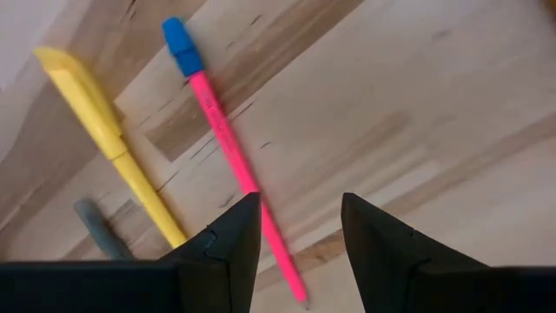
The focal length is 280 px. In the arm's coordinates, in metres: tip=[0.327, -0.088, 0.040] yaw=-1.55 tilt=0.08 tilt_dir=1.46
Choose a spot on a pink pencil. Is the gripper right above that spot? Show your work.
Pink pencil: pixel (235, 165)
Spot straight below the gripper: (305, 171)
Error right in the image ≈ -0.036 m
Error up in the image ≈ 0.004 m
Image right, in the arm's axes = (cos(yaw), sin(yaw)) = (cos(-1.55), sin(-1.55)) = (0.021, -1.000)
Image up, in the arm's axes = (-sin(yaw), cos(yaw)) = (1.000, 0.021)
Move = error right * image right + error up * image up = -0.036 * (0.021, -1.000) + 0.004 * (1.000, 0.021) = (0.003, 0.036) m
Target = tip + move = (0.327, -0.088) + (0.003, 0.036) = (0.330, -0.052) m
Length of the move = sqrt(0.003^2 + 0.036^2) = 0.036 m
Lined up (within 0.02 m)? 0.036 >= 0.02, so no
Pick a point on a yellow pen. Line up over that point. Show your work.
Yellow pen: pixel (109, 140)
Spot straight below the gripper: (305, 171)
Error right in the image ≈ -0.102 m
Error up in the image ≈ 0.016 m
Image right, in the arm's axes = (cos(yaw), sin(yaw)) = (cos(-1.55), sin(-1.55)) = (0.021, -1.000)
Image up, in the arm's axes = (-sin(yaw), cos(yaw)) = (1.000, 0.021)
Move = error right * image right + error up * image up = -0.102 * (0.021, -1.000) + 0.016 * (1.000, 0.021) = (0.014, 0.102) m
Target = tip + move = (0.327, -0.088) + (0.014, 0.102) = (0.341, 0.014) m
Length of the move = sqrt(0.014^2 + 0.102^2) = 0.103 m
Lined up before moving (within 0.02 m)? 0.103 >= 0.02, so no
